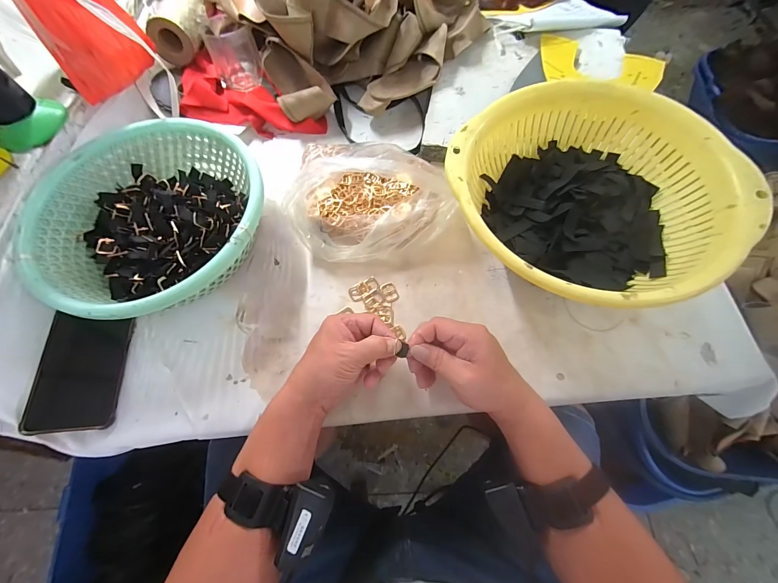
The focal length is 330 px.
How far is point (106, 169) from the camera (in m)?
0.377
